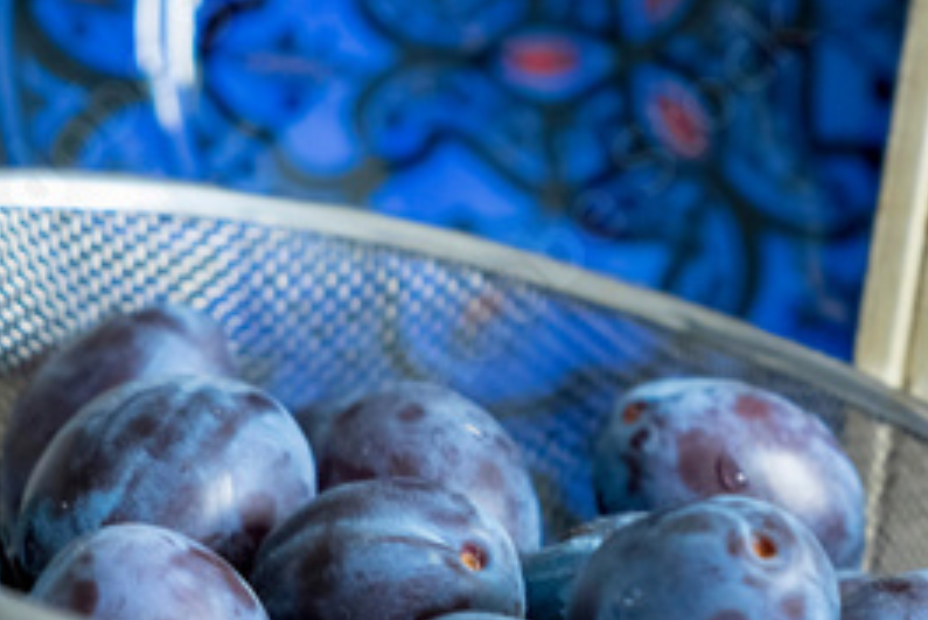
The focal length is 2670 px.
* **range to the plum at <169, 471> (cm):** 37.6
